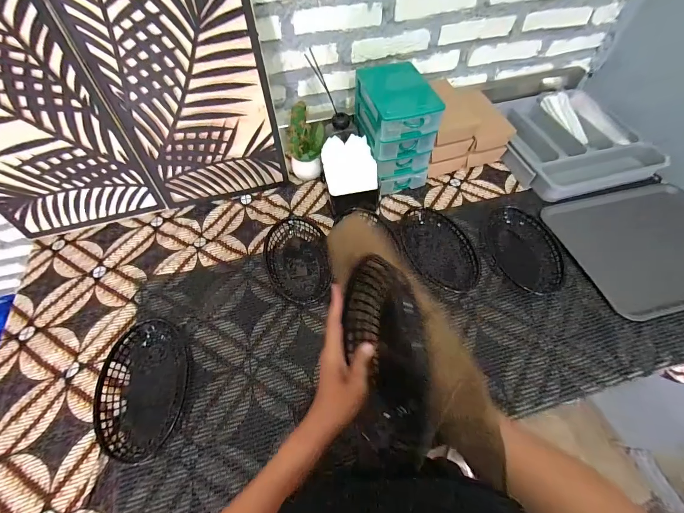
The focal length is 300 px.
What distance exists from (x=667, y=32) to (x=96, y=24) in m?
1.219

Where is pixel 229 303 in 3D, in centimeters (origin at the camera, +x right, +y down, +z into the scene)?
(-22.2, 9.2, 59.8)

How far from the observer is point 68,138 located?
58.0cm

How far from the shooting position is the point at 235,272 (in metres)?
0.638

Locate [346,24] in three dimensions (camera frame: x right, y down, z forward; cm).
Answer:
(0.9, -48.8, 64.0)

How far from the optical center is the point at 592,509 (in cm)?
26.7

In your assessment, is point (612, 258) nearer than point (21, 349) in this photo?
No

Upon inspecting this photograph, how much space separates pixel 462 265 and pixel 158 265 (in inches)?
24.90

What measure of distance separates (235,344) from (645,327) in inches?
29.00

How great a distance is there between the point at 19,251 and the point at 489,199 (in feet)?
4.340

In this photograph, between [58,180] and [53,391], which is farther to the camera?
[58,180]

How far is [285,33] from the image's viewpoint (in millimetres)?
627

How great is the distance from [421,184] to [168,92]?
0.573 metres

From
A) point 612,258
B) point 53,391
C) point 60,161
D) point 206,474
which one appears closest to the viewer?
point 206,474

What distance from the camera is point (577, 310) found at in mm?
564

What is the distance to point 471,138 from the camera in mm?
707

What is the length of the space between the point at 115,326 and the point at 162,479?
0.913 ft

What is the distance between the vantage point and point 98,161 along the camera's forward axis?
24.57 inches

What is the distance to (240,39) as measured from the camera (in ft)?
1.829

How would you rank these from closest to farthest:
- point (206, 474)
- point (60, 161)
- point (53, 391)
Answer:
1. point (206, 474)
2. point (53, 391)
3. point (60, 161)

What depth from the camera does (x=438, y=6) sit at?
65.3cm

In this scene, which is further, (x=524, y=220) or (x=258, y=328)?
(x=524, y=220)

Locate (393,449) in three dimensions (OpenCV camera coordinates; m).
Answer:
(0.055, 0.205, 0.322)
